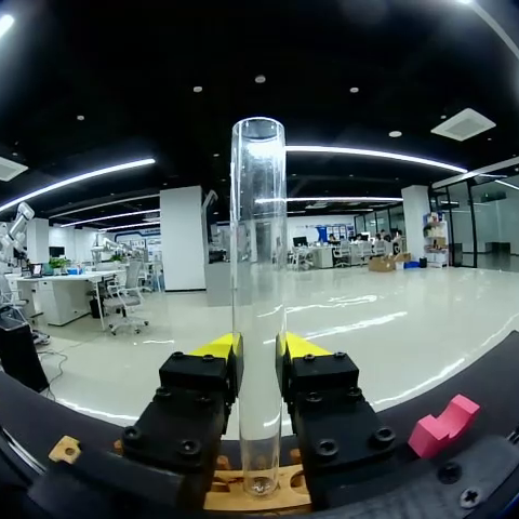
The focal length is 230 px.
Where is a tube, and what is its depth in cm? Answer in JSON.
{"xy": [256, 197], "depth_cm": 9.5}
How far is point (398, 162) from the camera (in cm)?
408.7
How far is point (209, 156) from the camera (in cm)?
371.6
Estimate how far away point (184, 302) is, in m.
3.88
